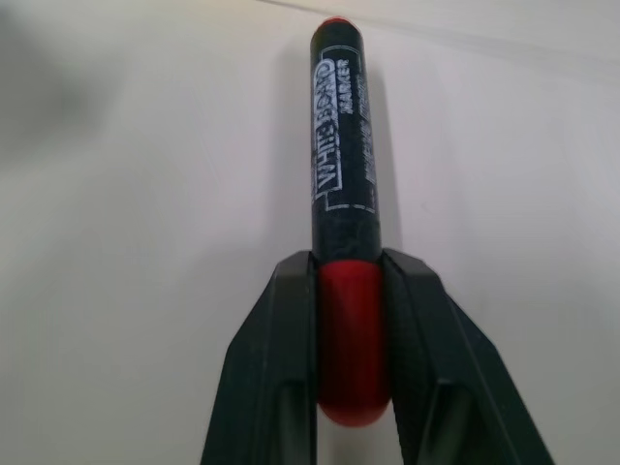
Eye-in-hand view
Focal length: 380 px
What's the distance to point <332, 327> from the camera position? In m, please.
0.078m, roughly.
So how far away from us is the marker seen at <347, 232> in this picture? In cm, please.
That's 8.9cm.
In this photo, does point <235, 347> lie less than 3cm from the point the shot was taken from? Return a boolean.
False
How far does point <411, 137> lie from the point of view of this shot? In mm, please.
Approximately 144mm.
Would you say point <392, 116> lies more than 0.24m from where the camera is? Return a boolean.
False
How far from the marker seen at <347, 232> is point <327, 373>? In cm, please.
I get 3.1cm.
